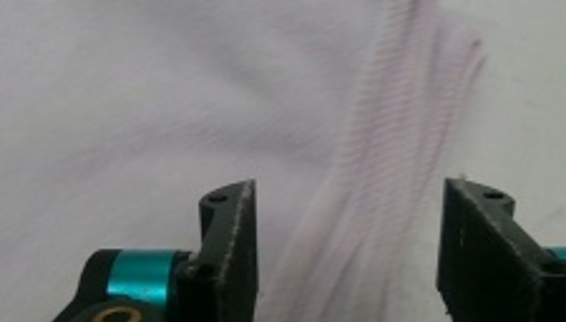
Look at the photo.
Prompt: Which one's nearer, the surface at (152,21) or the surface at (373,202)?
Response: the surface at (373,202)

Prompt: Which one is more distant from the lens: the surface at (99,36) or the surface at (562,139)?
Response: the surface at (99,36)

Prompt: Please tell me the depth of the surface at (23,184) as seen from the camera.
Response: roughly 17.5 centimetres

Prompt: So how far away from us is the surface at (3,305) in this picture?
Response: roughly 14.9 centimetres

Prompt: Compute the norm of the vector from the surface at (3,305) to the surface at (562,139).
Response: roughly 17.0 centimetres

